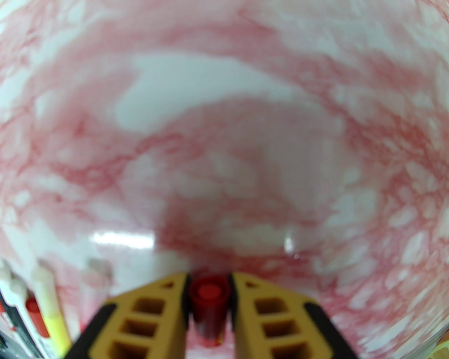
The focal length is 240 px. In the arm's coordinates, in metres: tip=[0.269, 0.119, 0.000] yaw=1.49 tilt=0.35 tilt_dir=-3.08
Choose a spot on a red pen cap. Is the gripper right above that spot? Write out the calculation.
Red pen cap: at (208, 298)
Where the gripper would land: (216, 285)
Error right in the picture ≈ -0.002 m
Error up in the picture ≈ 0.003 m
Picture right, in the arm's axes = (cos(yaw), sin(yaw)) = (cos(1.49), sin(1.49)) = (0.081, 0.997)
Picture up, in the arm's axes = (-sin(yaw), cos(yaw)) = (-0.997, 0.081)
Move = error right × picture right + error up × picture up = -0.002 × (0.081, 0.997) + 0.003 × (-0.997, 0.081) = (-0.003, -0.002) m
New position = tip + move = (0.269, 0.119) + (-0.003, -0.002) = (0.266, 0.117) m
Distance to move = √((-0.003)² + (-0.002)²) = 0.004 m
Lined up (within 0.02 m)? 0.004 < 0.02, so yes
